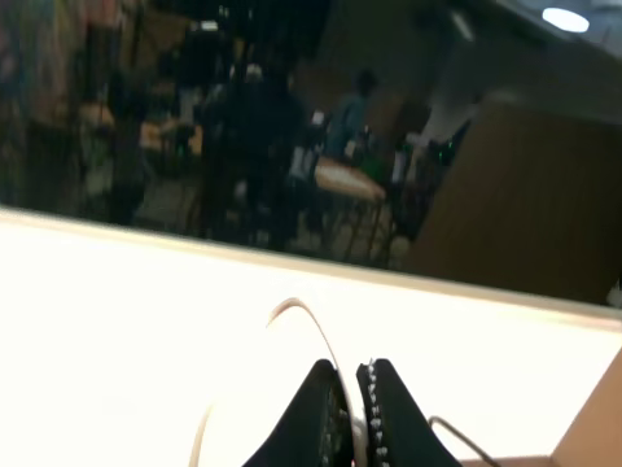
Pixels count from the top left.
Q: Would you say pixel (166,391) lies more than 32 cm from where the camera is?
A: yes
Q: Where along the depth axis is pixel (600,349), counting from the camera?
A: 84 cm.
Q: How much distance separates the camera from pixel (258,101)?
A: 56 cm.
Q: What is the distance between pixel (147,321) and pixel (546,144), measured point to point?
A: Roughly 67 cm in a straight line.
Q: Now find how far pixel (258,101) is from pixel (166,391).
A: About 42 cm apart.
